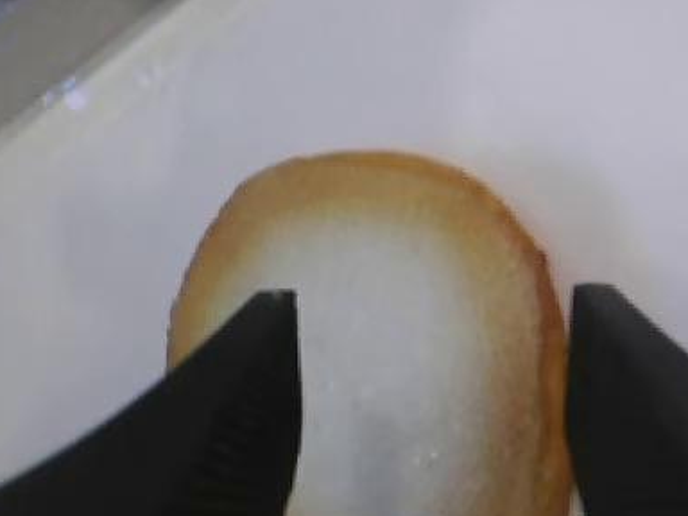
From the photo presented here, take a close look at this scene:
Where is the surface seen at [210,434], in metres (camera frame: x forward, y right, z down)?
(0.085, -0.012, 0.016)

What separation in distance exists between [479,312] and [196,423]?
85 mm

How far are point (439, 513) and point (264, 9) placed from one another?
0.12 m

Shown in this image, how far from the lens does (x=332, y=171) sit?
0.18 m

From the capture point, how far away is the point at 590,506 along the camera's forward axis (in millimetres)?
110

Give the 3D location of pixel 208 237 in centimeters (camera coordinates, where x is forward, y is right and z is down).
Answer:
(19.8, -3.0, -0.5)

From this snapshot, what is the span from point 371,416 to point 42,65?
0.14 metres

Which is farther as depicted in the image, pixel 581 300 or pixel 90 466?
pixel 581 300

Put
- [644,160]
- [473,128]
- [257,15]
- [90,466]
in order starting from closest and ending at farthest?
[90,466] < [644,160] < [473,128] < [257,15]

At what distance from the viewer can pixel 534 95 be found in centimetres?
17.1

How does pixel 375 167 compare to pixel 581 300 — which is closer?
pixel 581 300

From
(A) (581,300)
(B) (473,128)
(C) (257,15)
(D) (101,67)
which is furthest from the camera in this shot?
(D) (101,67)

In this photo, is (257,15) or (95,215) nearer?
(257,15)

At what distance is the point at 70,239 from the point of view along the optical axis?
0.25 m

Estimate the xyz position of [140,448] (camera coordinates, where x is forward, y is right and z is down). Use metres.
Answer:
(0.082, -0.018, 0.017)

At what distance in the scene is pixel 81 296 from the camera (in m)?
0.24

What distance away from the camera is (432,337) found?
16.7 cm

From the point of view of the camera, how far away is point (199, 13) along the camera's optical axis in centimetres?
22.2

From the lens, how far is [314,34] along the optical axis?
0.661ft

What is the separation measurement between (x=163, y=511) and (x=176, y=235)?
159 mm

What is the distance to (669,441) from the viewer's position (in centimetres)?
7.8

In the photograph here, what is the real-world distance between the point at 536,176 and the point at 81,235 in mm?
131

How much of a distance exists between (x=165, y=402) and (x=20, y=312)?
0.18 meters
